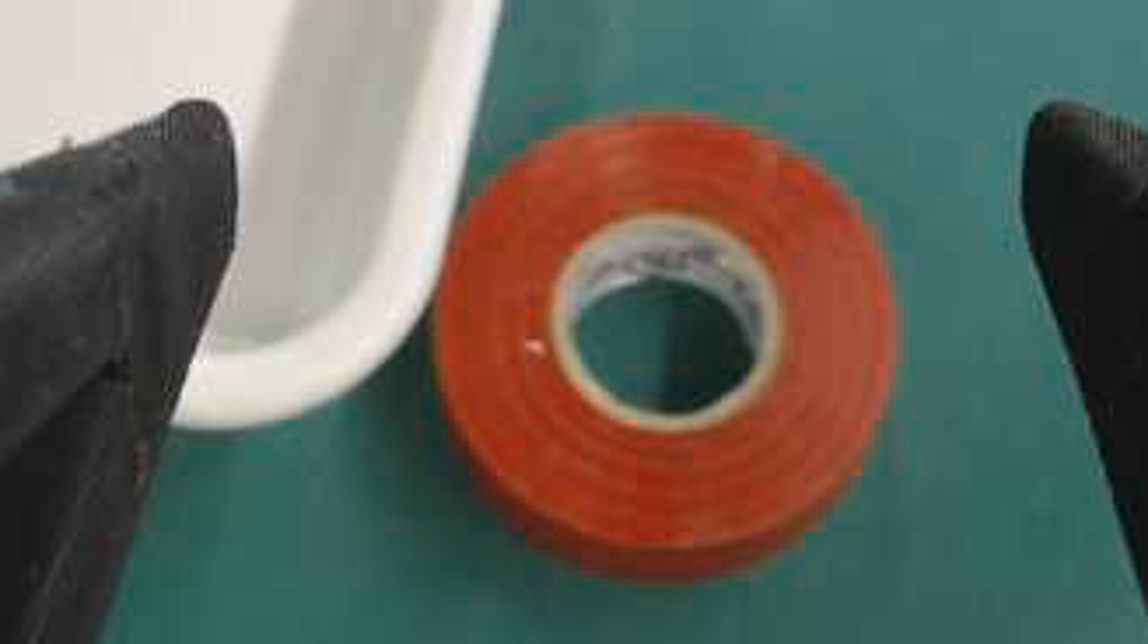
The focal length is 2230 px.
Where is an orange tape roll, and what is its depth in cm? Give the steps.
Position in the image: (642, 495)
Opposite edges: (666, 117), (666, 582)
Size in pixels = 582 - 117 = 465 px
Actual size ≈ 7.6 cm
Distance = focal length × actual size / size in pixels = 2230 × 7.6 / 465 = 36.4 cm
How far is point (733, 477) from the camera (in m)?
0.341
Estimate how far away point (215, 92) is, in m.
0.392
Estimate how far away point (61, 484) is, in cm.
13.8
